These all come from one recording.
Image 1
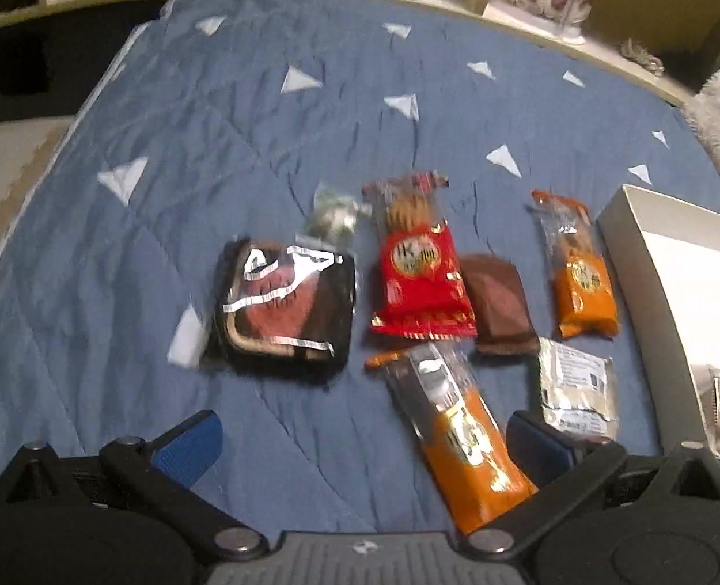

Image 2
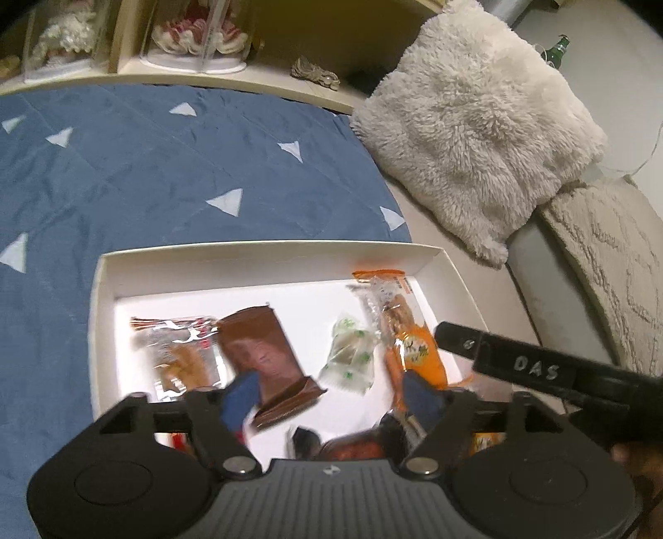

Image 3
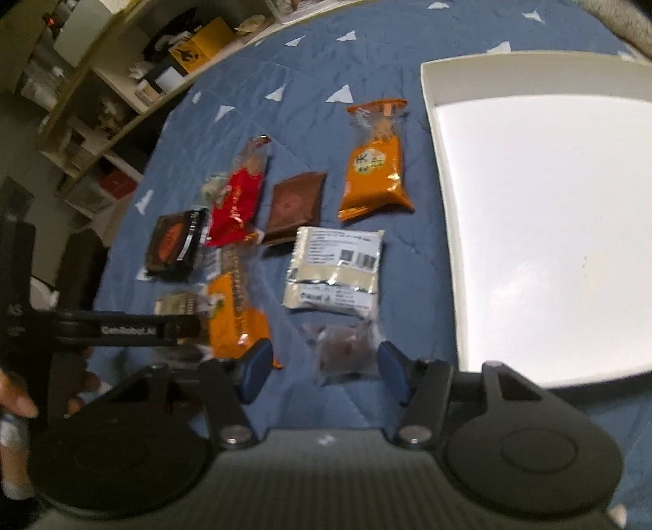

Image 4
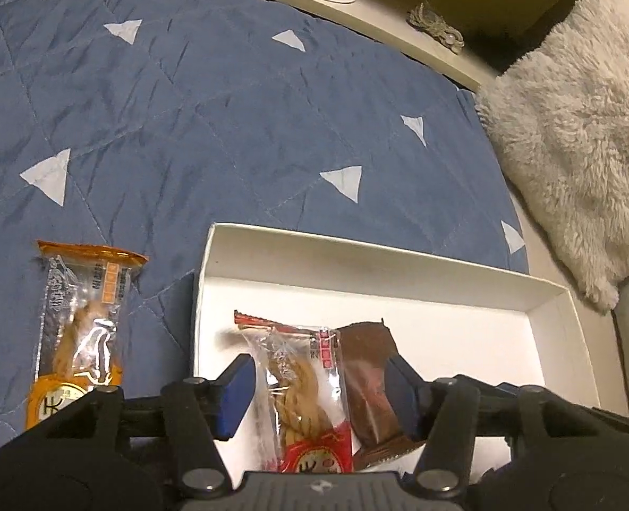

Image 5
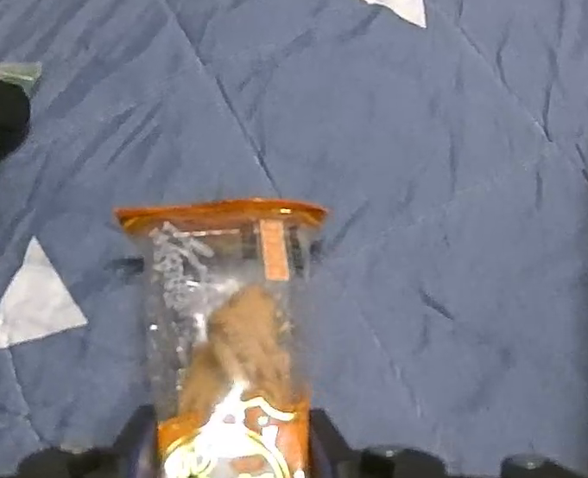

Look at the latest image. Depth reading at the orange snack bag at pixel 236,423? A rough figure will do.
The camera is 13 cm from the orange snack bag at pixel 236,423.
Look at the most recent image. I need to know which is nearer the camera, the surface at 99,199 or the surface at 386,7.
Going with the surface at 99,199.
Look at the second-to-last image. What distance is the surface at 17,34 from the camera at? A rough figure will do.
Approximately 22 cm.
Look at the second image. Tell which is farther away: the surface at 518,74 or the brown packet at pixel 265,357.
The surface at 518,74, it's more distant.
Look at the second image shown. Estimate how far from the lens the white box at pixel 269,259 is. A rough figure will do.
24 cm or so.
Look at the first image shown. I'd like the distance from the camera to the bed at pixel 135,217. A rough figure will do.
I'd estimate 26 cm.
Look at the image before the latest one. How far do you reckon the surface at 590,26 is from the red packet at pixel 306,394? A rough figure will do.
Somewhere around 55 cm.
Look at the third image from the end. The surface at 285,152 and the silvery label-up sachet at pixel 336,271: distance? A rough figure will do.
I'd say 18 cm.
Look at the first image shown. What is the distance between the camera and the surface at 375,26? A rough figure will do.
Around 46 cm.
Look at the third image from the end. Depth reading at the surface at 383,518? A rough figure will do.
I'd say 4 cm.
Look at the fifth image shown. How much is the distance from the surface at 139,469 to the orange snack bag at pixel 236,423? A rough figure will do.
I'd say 3 cm.
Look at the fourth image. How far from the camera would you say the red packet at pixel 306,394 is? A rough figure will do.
Maybe 19 cm.
